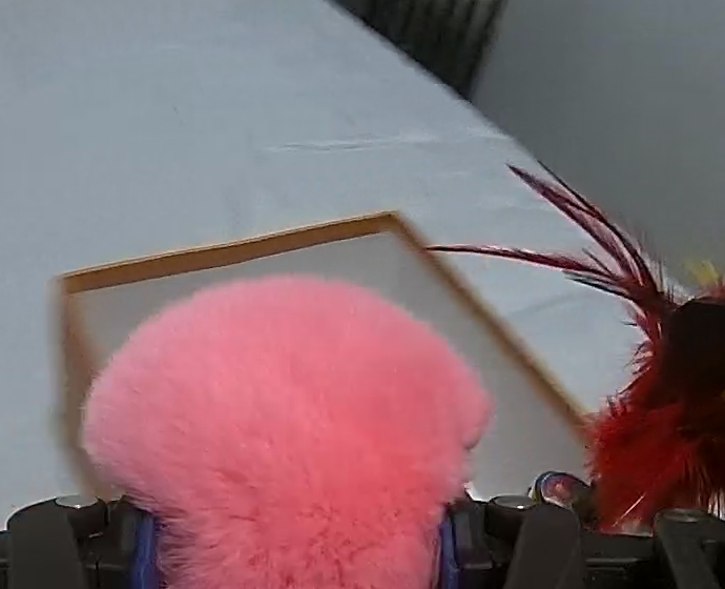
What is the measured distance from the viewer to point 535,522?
3.95 inches

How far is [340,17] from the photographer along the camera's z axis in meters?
1.147

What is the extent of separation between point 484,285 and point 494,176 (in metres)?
0.215

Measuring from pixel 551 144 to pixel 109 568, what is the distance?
1745 mm

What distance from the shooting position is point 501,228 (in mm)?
795

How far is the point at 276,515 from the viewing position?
0.114 meters

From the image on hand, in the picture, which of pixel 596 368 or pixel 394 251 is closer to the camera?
pixel 394 251

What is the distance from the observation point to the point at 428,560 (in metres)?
0.113

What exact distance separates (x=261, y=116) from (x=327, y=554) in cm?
77.3

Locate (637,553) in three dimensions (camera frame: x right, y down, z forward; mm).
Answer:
(37, 34, 95)

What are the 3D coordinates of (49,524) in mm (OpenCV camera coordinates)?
(-41, 31, 94)

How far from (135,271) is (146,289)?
0.050ft

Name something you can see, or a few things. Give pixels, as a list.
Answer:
- wooden-rimmed tray (463,296)

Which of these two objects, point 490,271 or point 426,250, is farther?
point 490,271

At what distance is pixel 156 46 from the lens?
2.993 ft

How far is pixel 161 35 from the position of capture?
944 mm

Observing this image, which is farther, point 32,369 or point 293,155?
point 293,155

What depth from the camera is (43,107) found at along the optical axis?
0.744 meters
